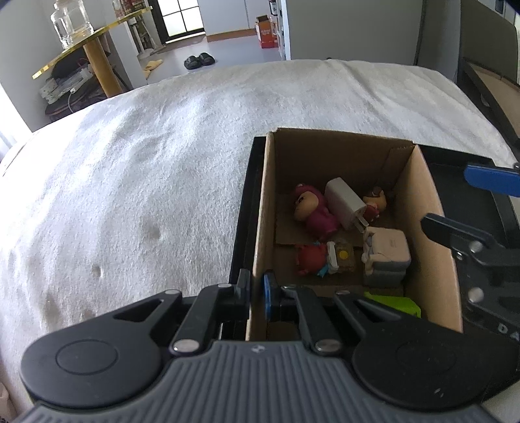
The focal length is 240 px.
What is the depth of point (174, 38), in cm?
225.1
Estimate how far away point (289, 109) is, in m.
0.393
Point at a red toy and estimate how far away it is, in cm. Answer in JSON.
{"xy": [311, 258], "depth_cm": 20.1}
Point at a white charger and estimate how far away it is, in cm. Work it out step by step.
Position in the image: (346, 203)
Endpoints: (335, 216), (358, 195)
Size in the image = √((358 - 335)² + (216 - 195)²) = 31 px
Actual size ≈ 3.0 cm
Depth = focal length × actual size / size in the image = 240 × 3.0 / 31 = 23.2 cm
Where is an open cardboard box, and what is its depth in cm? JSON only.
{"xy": [422, 208], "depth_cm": 16.6}
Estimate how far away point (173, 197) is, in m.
0.295
